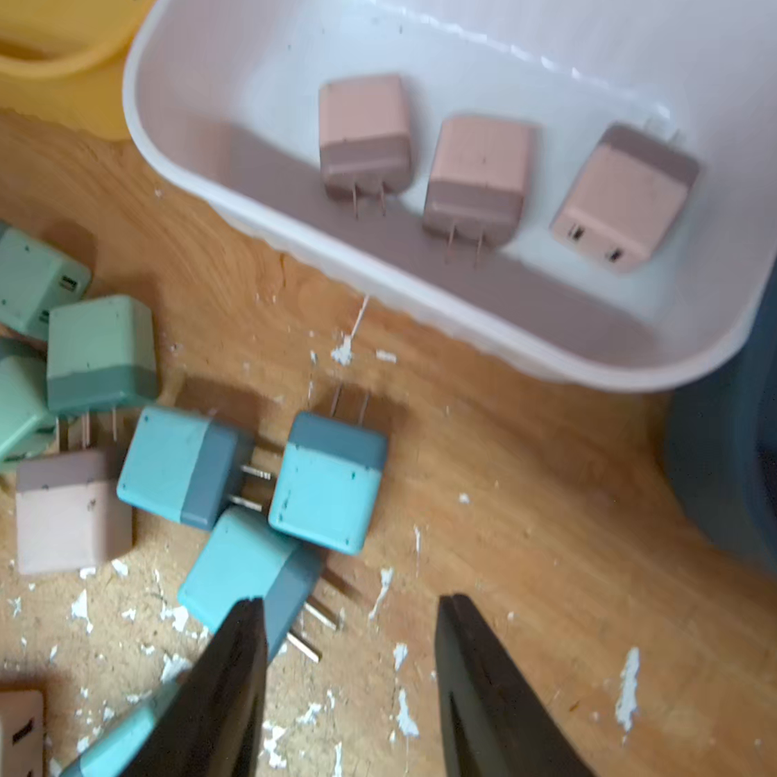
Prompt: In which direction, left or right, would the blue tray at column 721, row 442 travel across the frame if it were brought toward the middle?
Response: Left

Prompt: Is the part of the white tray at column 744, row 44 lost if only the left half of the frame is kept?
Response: Yes

